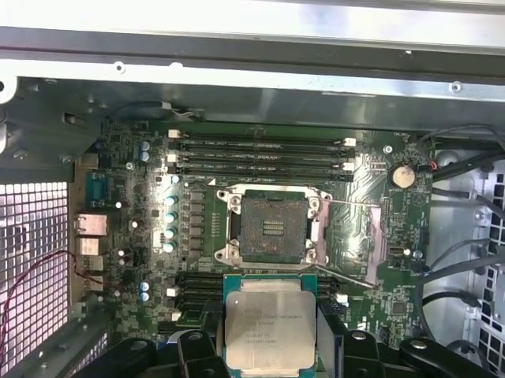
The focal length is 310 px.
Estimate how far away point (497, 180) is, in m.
0.287
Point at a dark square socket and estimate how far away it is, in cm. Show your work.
Location: (272, 228)
Edge pixels: (241, 226), (306, 229)
Size in the image = √((306 − 241)² + (229 − 226)²) = 65 px
True size ≈ 5.9 cm
Depth = focal length × true size / size in the image = 310 × 5.9 / 65 = 28.1 cm
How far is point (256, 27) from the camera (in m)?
0.290
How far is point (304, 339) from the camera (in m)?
0.144
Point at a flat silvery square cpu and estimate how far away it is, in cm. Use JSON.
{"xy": [270, 326], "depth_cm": 14.4}
